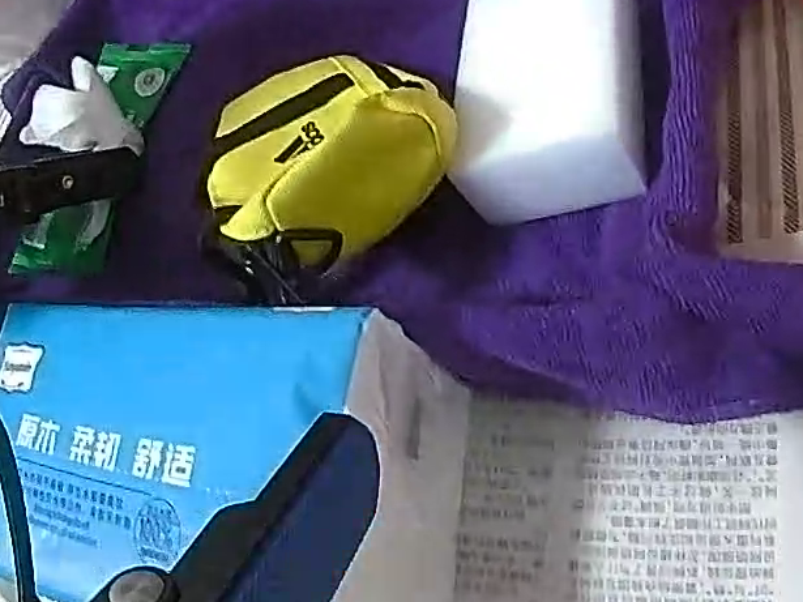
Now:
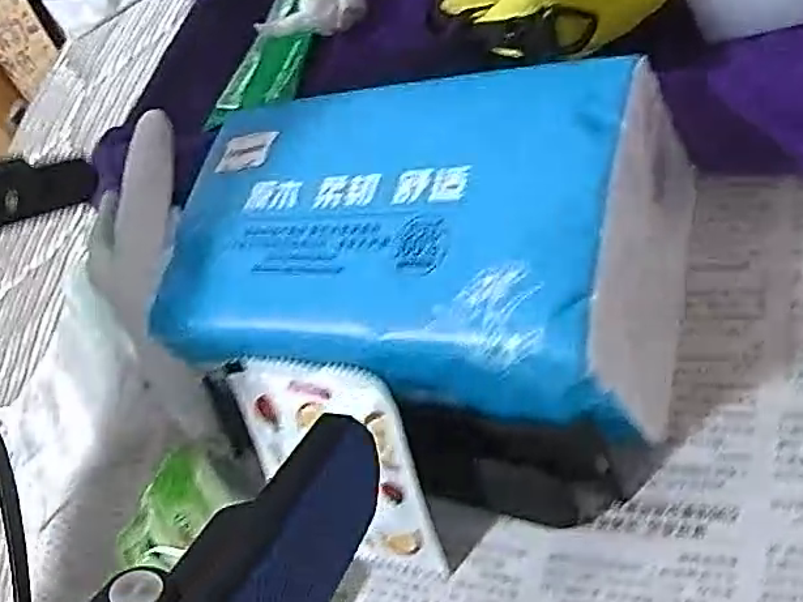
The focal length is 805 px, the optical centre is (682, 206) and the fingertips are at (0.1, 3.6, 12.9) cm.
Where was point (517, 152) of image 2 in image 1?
[242, 429]
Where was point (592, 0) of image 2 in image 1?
[331, 218]
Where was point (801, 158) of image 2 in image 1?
[583, 393]
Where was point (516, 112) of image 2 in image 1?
[244, 372]
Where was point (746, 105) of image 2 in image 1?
[513, 336]
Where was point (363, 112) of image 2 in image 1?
[115, 343]
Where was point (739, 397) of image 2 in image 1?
out of view
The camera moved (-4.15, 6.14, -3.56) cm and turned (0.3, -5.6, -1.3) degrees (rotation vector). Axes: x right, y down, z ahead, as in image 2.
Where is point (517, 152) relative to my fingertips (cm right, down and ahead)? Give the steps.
Same point in image 1: (242, 429)
Lens distortion: too large to triangulate
Estimated depth: about 19.4 cm
Right of the camera = (x - centre x) * depth / focal length = (517 - 682) * 19.4 / 805 = -4.0 cm
Down from the camera = (y - centre y) * depth / focal length = (152 - 206) * 19.4 / 805 = -1.3 cm
Offset = (right, down, depth) - fingertips = (-4.0, -1.3, 19.4) - (0.1, 3.6, 12.9) = (-4.1, -4.9, 6.5) cm
Between the fingers? no
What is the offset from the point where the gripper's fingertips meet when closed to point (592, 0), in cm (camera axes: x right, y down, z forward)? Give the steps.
Same point in image 1: (331, 218)
Lens distortion: noticeable, but triangulation still works here
Without the rotation = (331, 218) rotated by (-0.3, 5.6, 1.3) degrees = (421, 215)
Parallax in y = 215 - 0 = 215 px
Pixels from centre = 215 - 206 = 9 px
Depth = (focal length * move down - pixels from centre * move ahead) / parallax = (805 * 6.14 - 9 * (-3.56)) / 215 = (4942.7 - (-32.04)) / 215 = 4974.74 / 215 = 23.1 cm
Right of the camera: about -2.7 cm
Down from the camera: about -6.1 cm
Offset = (right, down, depth) - fingertips = (-2.7, -6.1, 23.1) - (0.1, 3.6, 12.9) = (-2.8, -9.7, 10.2) cm
Between the fingers? no
